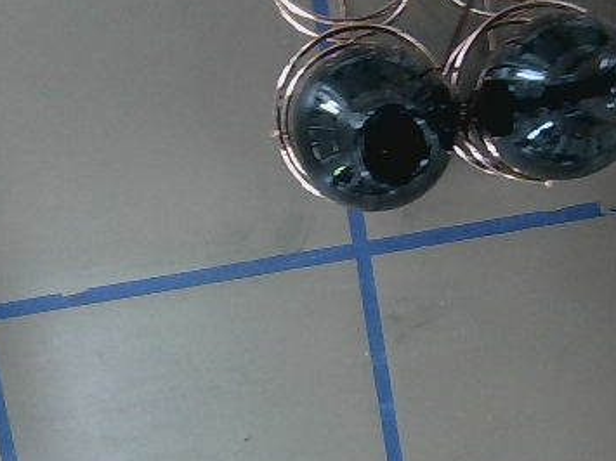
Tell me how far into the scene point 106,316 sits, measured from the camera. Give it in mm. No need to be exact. 519mm
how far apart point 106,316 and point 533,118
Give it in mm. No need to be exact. 307mm
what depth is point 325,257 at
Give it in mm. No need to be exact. 510mm
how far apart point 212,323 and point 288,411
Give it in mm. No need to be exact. 75mm
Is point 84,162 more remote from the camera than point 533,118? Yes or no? yes
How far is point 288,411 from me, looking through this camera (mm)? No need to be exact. 519mm
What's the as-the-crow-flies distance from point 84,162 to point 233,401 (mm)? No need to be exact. 176mm
